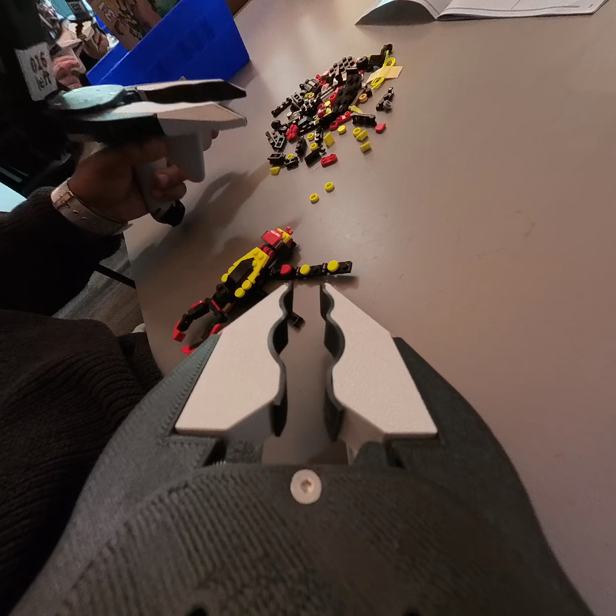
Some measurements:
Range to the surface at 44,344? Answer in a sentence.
I'd estimate 206 millimetres.
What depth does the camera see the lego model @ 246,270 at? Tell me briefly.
Looks like 201 millimetres.
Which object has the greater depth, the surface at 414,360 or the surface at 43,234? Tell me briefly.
The surface at 43,234, I'd say.
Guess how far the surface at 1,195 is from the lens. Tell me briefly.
Depth: 2888 millimetres.
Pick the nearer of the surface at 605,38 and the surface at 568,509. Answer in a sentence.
I'd say the surface at 568,509.
